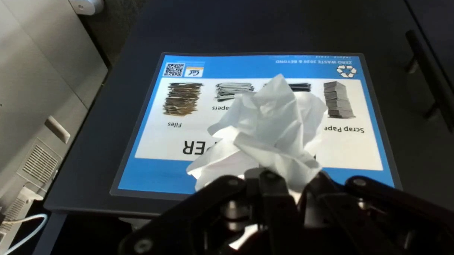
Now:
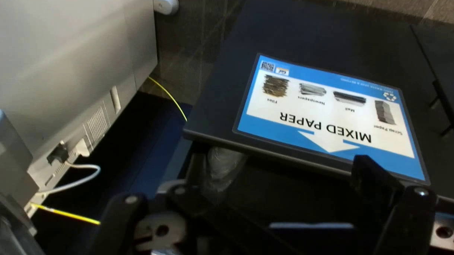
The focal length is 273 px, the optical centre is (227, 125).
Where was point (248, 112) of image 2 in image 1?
[137, 154]
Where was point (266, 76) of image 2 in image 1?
[171, 86]
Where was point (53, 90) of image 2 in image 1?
out of view
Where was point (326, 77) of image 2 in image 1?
[256, 65]
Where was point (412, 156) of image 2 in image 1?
[380, 168]
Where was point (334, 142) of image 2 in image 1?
hidden
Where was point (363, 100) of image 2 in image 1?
[307, 88]
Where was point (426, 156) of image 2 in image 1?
[401, 164]
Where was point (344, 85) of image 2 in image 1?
[281, 70]
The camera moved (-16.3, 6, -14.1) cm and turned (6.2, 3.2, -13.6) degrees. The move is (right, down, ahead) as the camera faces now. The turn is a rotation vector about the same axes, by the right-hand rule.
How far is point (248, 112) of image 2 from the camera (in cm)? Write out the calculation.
Match in image 1: (137, 154)
Lens distortion: small
With the camera's turn undone = (137, 154) rotated by (-6.2, -3.2, 13.6) degrees = (110, 160)
Disparity in x = 110 - 248 = -138 px
Pixels from centre = 110 - 227 = -117 px
Depth = (focal length * move right - pixels from centre * move ahead) / disparity = (273 * (-16.3) - (-117) * (-14.1)) / (-138) = (-4449.9 - 1649.7) / (-138) = -6099.6 / (-138) = 44.2 cm
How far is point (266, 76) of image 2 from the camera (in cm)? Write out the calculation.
Match in image 1: (171, 86)
Lens distortion: small
With the camera's turn undone = (171, 86) rotated by (-6.2, -3.2, 13.6) degrees = (163, 101)
Disparity in x = 163 - 266 = -103 px
Pixels from centre = 163 - 227 = -64 px
Depth = (focal length * move right - pixels from centre * move ahead) / disparity = (273 * (-16.3) - (-64) * (-14.1)) / (-103) = (-4449.9 - 902.4) / (-103) = -5352.3 / (-103) = 52.0 cm
